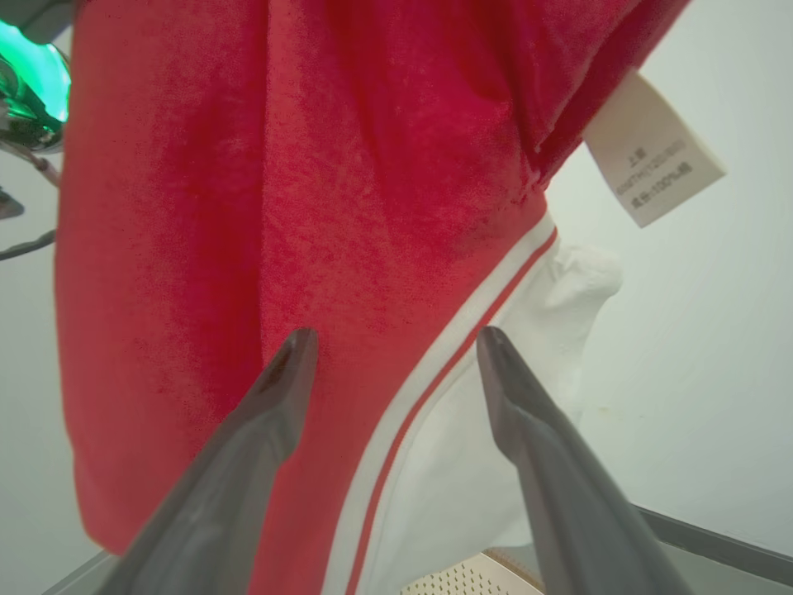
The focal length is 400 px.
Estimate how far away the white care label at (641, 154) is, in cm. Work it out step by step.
Physical size: about 3.0 cm
Endpoints: (607, 185), (682, 119)
Apparent size = sqrt((682 - 607)^2 + (185 - 119)^2) = 100 px
Depth = focal length * physical size / apparent size = 400 * 3.0 / 100 = 12.0 cm
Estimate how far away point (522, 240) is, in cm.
13.5
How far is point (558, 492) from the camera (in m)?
0.066
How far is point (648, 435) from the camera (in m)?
0.560
